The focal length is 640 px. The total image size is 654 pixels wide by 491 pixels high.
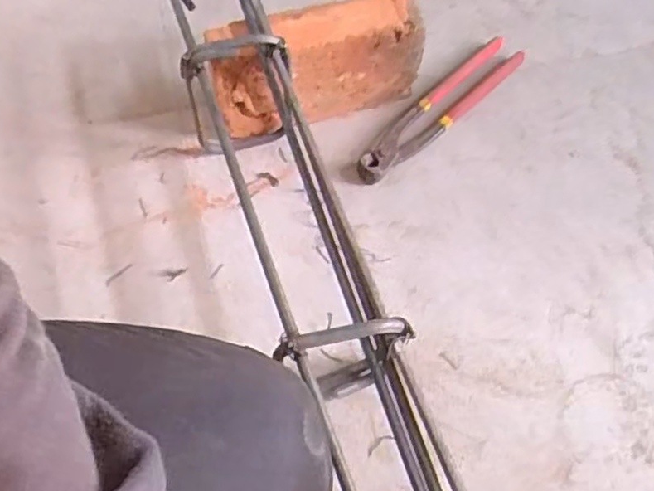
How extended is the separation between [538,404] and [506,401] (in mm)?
24

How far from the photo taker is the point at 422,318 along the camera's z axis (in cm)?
52.7

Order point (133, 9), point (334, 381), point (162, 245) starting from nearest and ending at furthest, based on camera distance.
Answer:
point (334, 381) → point (162, 245) → point (133, 9)

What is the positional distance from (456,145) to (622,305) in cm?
20.3

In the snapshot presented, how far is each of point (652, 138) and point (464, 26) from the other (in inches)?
8.58

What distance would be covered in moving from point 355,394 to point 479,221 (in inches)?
7.69

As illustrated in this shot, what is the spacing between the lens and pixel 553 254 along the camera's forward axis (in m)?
0.555

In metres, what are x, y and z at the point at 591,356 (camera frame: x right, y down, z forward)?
(0.211, 0.088, 0.510)

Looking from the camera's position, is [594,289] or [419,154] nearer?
[594,289]

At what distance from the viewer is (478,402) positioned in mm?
496

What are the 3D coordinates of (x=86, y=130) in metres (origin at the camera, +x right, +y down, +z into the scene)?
(-0.236, -0.113, 0.625)

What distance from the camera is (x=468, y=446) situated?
48.0cm

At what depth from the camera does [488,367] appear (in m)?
0.508

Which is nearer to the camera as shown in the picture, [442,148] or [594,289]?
[594,289]

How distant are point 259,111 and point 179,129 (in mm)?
83

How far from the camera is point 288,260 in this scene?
22.09 inches

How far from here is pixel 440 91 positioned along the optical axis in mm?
623

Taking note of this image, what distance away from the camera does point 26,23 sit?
2.207 feet

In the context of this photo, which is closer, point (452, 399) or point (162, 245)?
point (452, 399)

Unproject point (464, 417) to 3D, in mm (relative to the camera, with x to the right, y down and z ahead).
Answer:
(106, 132, 491)

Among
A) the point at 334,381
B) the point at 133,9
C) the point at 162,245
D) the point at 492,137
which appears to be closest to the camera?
the point at 334,381

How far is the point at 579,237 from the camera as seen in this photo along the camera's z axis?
0.562 m

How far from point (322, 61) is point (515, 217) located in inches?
8.70
